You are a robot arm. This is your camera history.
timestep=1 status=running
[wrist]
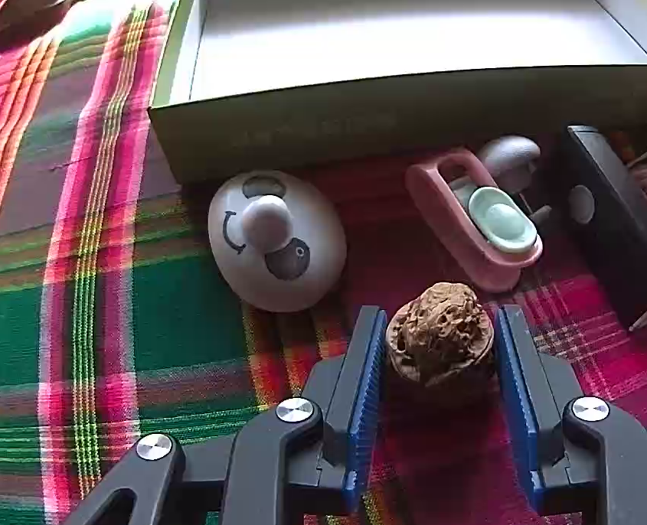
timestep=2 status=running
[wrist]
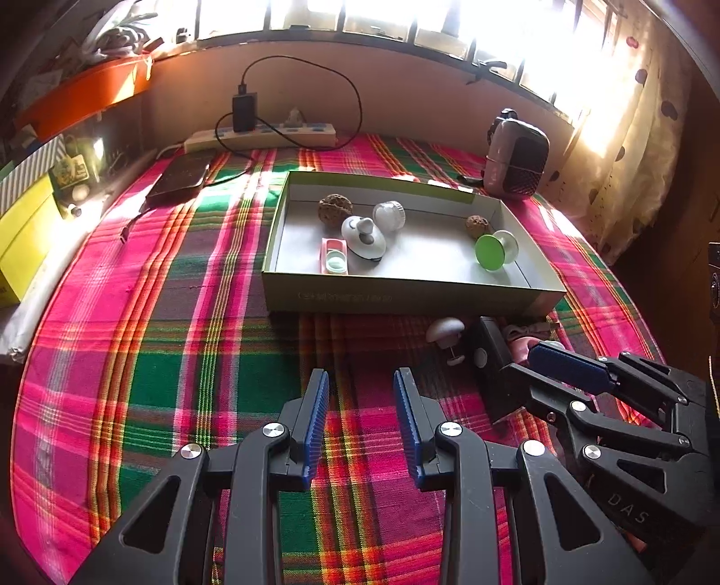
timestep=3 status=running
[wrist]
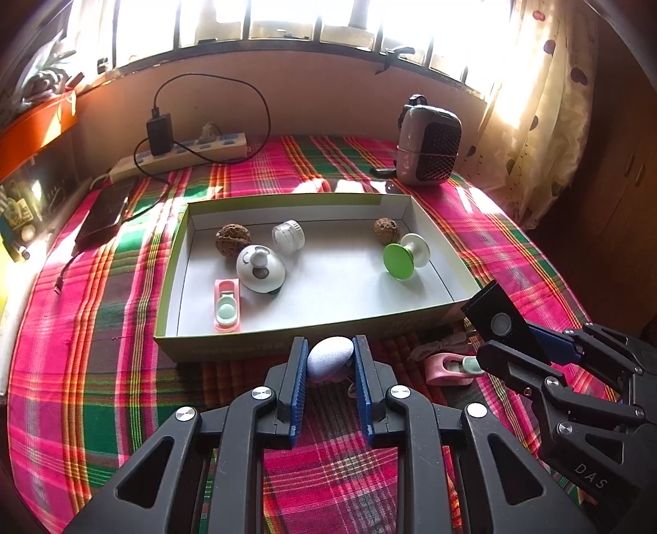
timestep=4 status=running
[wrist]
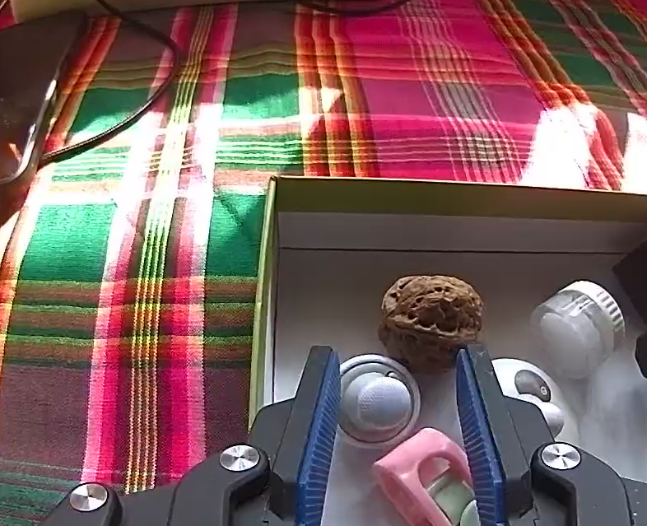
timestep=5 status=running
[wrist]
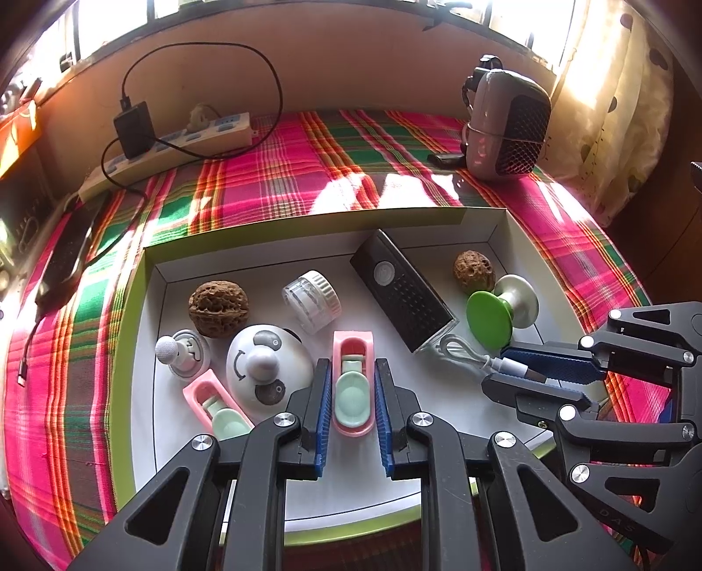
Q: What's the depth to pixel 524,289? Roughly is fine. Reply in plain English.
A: The depth at pixel 524,289 is 5 inches.
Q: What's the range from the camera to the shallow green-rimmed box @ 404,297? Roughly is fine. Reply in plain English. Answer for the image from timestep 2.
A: The shallow green-rimmed box @ 404,297 appears at a camera distance of 7 inches.
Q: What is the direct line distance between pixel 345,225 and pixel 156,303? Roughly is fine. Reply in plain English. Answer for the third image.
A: The Euclidean distance from pixel 345,225 to pixel 156,303 measures 8 inches.
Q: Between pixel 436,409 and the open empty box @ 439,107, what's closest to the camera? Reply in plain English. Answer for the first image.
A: Weighing pixel 436,409 against the open empty box @ 439,107 for camera distance, the nearer is pixel 436,409.
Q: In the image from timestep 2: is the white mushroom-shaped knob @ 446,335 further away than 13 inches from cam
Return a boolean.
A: False
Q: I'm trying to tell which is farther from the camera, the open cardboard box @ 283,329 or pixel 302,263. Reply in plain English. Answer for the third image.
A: Between pixel 302,263 and the open cardboard box @ 283,329, the one that lies farther from the camera is pixel 302,263.
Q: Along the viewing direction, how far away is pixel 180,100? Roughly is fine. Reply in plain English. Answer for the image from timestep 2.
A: Pixel 180,100 lies at roughly 13 inches from the camera.
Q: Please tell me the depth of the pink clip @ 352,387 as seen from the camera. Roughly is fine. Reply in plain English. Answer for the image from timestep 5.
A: The camera is separated from the pink clip @ 352,387 by 4 inches.
